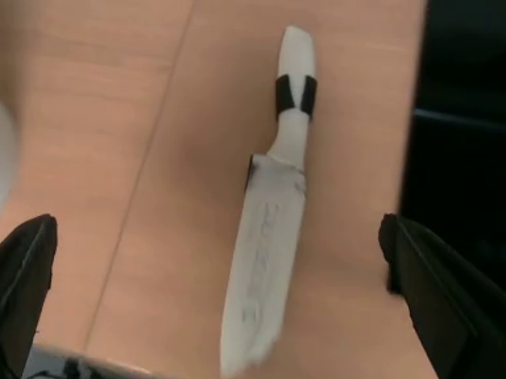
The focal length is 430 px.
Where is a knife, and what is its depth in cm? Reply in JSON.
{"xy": [270, 237], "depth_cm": 30.5}
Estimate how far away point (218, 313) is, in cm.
30.7
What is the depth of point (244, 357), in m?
0.288
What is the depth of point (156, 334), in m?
0.307
